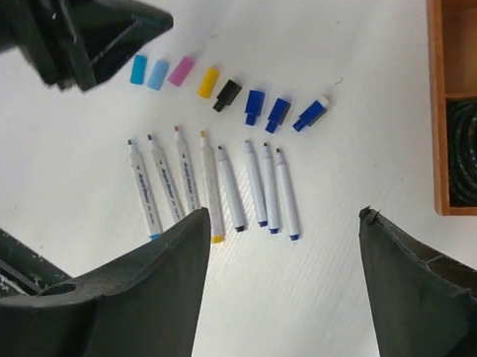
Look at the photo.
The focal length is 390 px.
You're trying to reach the blue cap seen at x=257, y=96. Move left or right? Tell me briefly.
Hmm, left.
What's the camera's distance to the pink cap seen at x=181, y=71? Tell me briefly.
I'd estimate 393mm.
How deep is the blue cap seen at x=257, y=96 relative to the fingertips, in the gripper's pointing direction? Tell me briefly.
That'd be 205mm.
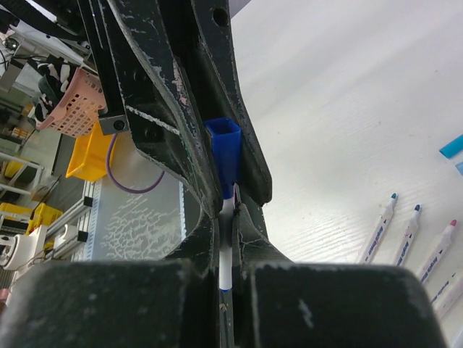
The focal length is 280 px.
You're trying to reach the white pen seen at x=369, y=249. Move left or right? Tell me briefly.
Hmm, right.
What's the camera's distance to the white pen seen at x=369, y=249? Tell me briefly.
I'd estimate 300mm.
